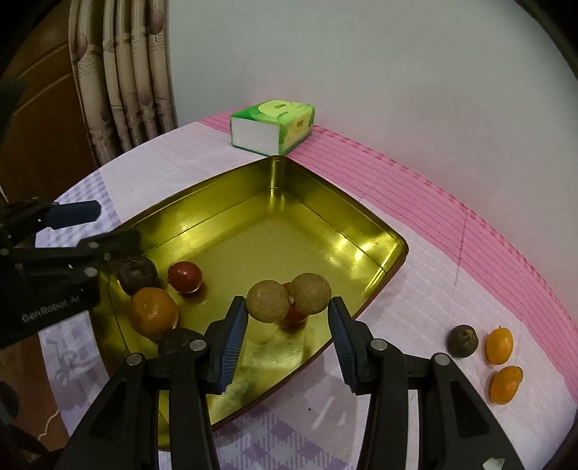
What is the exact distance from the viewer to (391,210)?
26.9 cm

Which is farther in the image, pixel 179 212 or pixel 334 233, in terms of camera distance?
pixel 334 233

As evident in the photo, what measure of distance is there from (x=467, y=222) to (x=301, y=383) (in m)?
0.338

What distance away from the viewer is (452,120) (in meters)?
0.238

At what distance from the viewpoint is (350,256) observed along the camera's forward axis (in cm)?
21.5

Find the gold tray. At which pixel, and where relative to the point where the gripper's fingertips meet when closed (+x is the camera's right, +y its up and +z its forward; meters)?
[361, 231], offset (0.070, 0.050, 0.076)

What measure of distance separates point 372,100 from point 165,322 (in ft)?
1.423

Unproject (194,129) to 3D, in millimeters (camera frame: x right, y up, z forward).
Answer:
(-200, 249, 401)

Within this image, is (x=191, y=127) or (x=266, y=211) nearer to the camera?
(x=266, y=211)

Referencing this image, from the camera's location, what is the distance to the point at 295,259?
209 mm

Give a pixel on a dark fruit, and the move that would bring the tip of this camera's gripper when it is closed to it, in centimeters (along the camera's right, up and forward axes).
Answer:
(463, 340), offset (15.9, -4.9, 1.2)

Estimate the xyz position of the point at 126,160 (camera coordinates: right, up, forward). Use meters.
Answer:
(-0.311, 0.164, 0.323)

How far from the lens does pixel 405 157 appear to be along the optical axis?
0.339 metres

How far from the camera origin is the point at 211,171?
295 millimetres

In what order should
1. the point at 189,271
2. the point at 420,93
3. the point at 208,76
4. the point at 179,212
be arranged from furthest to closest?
the point at 208,76 > the point at 420,93 > the point at 179,212 > the point at 189,271

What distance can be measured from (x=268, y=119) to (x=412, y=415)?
38.4 cm

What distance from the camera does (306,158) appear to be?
1.104 ft

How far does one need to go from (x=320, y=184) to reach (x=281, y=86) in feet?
1.199

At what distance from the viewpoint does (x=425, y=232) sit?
0.817 ft

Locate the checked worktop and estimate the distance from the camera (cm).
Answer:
(415, 289), 19.6 cm

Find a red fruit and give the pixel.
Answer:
[294, 313]
